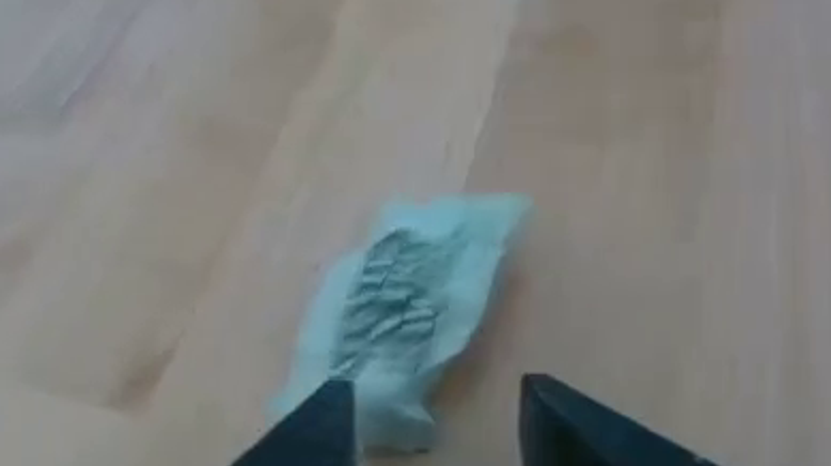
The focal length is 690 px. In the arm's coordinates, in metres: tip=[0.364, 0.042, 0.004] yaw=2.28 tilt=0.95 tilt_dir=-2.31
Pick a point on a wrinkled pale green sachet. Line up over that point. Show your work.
Wrinkled pale green sachet: pixel (409, 304)
Spot straight below the gripper: (437, 419)
Offset right in the picture ≈ -0.003 m
Offset up in the picture ≈ 0.020 m
Picture right, in the arm's axes = (cos(yaw), sin(yaw)) = (cos(2.28), sin(2.28)) = (-0.651, 0.759)
Picture up, in the arm's axes = (-sin(yaw), cos(yaw)) = (-0.759, -0.651)
Move = offset right · picture right + offset up · picture up = -0.003 · (-0.651, 0.759) + 0.020 · (-0.759, -0.651) = (-0.013, -0.015) m
Target = tip + move = (0.364, 0.042) + (-0.013, -0.015) = (0.351, 0.027) m
Length of the move = √((-0.013)² + (-0.015)²) = 0.01985 m
Lined up already (within 0.02 m)? 0.01985 < 0.02, so yes
